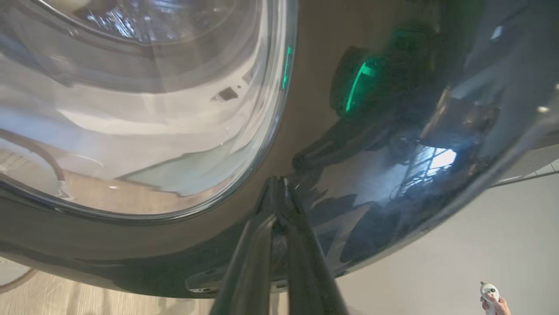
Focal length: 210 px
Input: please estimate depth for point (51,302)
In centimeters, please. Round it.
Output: 40 centimeters.
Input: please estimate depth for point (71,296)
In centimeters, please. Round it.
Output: 44 centimeters.
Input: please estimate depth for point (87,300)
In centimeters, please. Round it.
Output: 46 centimeters.
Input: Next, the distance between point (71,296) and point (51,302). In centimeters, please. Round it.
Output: 4 centimeters.
